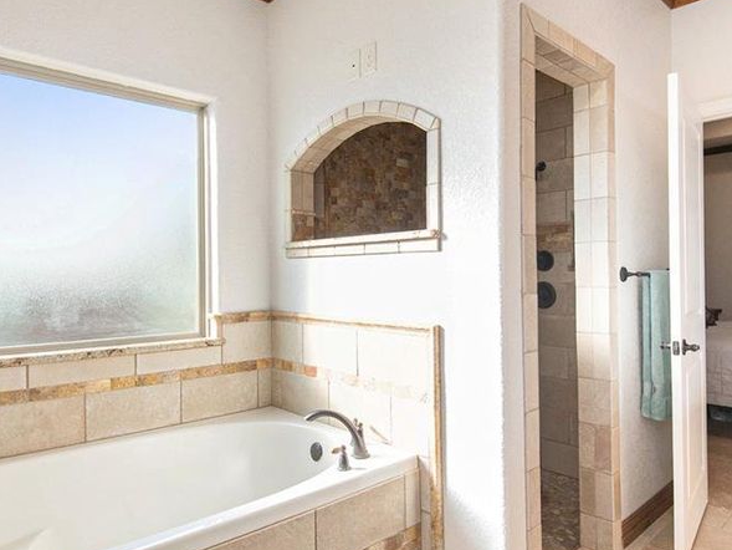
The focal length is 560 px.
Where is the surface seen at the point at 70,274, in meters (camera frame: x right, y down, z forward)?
(-1.24, 0.00, 2.37)

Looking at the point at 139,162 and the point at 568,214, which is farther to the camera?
the point at 568,214

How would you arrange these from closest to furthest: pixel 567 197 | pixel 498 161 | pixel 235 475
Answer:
pixel 498 161 < pixel 235 475 < pixel 567 197

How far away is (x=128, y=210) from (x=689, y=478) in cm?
268

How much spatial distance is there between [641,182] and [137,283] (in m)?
2.41

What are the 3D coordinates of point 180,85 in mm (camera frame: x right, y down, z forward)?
(-853, -877, 2573)

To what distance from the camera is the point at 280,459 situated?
2516 millimetres

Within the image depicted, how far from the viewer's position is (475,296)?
6.18 feet

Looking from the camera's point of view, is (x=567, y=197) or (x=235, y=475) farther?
(x=567, y=197)

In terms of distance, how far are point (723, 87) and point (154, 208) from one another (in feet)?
9.32

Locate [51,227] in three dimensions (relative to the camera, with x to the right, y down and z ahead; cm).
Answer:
(-130, -20, 232)

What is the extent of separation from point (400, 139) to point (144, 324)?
2.01m

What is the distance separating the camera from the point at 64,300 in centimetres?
236

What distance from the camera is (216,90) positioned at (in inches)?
106

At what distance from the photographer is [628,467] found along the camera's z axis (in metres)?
2.50

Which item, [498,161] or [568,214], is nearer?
[498,161]

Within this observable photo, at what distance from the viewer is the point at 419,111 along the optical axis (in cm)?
206

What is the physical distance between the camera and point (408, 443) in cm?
212

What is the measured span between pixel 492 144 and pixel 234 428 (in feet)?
5.51

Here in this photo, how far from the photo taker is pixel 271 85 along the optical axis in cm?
285

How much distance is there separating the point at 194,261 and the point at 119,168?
0.54 metres

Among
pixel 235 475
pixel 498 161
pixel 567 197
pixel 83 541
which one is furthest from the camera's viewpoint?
pixel 567 197

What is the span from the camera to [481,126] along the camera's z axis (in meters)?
1.85
